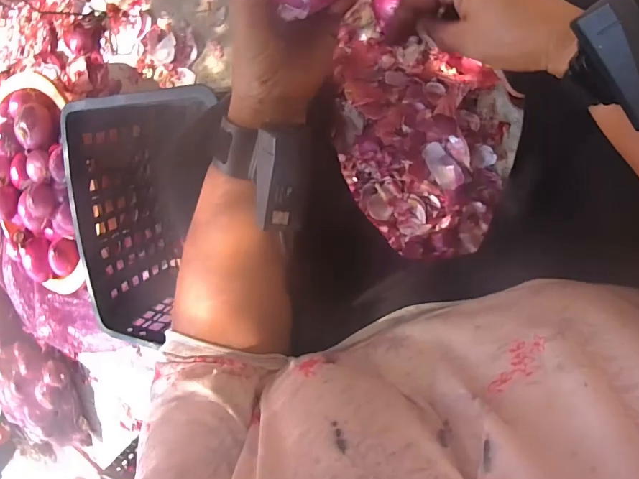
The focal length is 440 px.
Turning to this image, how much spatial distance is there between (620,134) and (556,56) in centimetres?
6.6

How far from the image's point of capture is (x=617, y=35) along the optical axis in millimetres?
154

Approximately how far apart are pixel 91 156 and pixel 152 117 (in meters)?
0.206

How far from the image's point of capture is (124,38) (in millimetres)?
880

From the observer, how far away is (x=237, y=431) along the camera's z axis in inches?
10.62

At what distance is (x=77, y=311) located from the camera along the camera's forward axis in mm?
1045

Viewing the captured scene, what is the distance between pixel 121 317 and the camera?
824 mm

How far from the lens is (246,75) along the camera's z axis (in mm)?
271

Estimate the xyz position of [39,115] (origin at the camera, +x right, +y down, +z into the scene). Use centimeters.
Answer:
(-62.5, -23.3, 79.5)

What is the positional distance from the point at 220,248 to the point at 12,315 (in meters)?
1.663

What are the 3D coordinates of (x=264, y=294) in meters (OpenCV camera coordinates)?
(-0.040, 0.041, 0.321)

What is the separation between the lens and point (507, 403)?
0.674ft

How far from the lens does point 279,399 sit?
0.886 ft

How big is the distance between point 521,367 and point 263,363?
193 mm

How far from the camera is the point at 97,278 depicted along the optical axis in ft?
2.644

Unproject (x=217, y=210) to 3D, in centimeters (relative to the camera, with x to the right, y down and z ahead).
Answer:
(-7.4, -1.9, 31.0)
